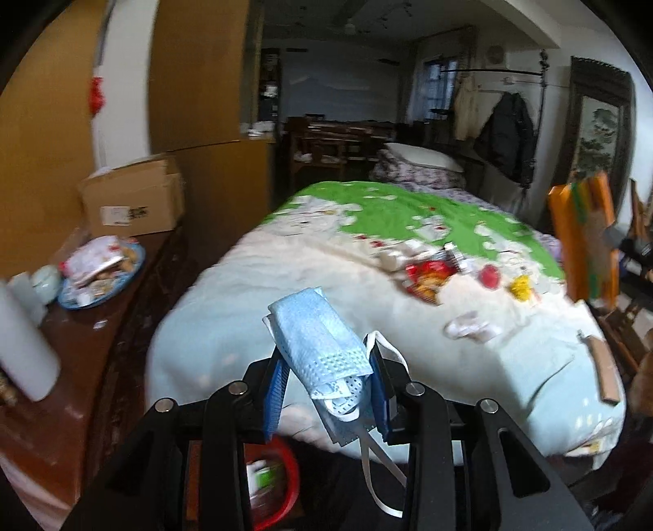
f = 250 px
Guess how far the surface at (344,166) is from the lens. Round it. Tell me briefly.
Estimated at 1.9 m.
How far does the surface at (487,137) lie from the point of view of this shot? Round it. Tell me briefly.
1.3 m, roughly.
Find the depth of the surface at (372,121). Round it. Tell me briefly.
Looks like 3.5 m.
